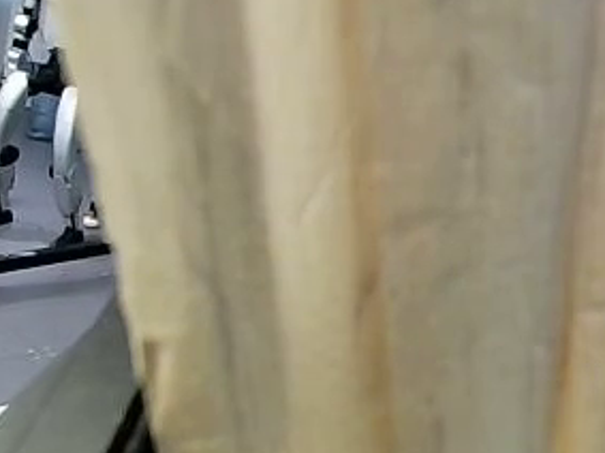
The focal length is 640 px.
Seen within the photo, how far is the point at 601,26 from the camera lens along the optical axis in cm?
4.1

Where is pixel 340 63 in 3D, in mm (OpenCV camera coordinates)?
(3, -11, 45)

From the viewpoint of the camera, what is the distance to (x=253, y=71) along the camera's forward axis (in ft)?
0.154

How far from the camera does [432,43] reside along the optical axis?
0.141 feet

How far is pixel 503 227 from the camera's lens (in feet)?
0.157

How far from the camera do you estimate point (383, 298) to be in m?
0.052

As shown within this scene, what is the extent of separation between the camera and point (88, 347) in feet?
0.241

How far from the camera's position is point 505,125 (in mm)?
44

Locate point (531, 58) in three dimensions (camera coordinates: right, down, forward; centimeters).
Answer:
(1.6, -1.2, 4.2)

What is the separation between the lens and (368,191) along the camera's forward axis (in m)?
0.049

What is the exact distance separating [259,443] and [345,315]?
16mm

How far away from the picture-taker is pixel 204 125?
5.0 cm

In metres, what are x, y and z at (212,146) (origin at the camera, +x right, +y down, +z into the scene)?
(-0.006, -0.006, 0.050)
